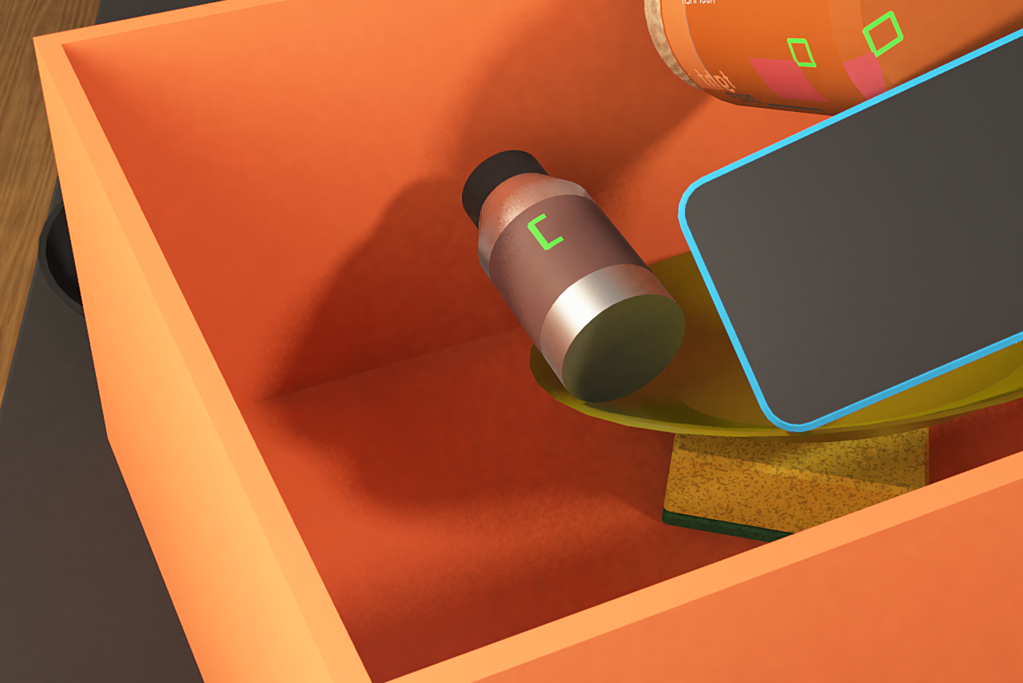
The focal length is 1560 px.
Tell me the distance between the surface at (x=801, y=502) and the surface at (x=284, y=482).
The estimated distance from the surface at (x=284, y=482) to the surface at (x=801, y=502) is 18.2 centimetres.

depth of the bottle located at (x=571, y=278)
The depth at the bottle located at (x=571, y=278) is 46.8 centimetres.

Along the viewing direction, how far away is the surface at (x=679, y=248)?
Relative to the camera, the surface at (x=679, y=248) sits at a depth of 63.9 centimetres.

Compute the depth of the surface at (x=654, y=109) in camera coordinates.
The surface at (x=654, y=109) appears at a camera distance of 58.2 centimetres.

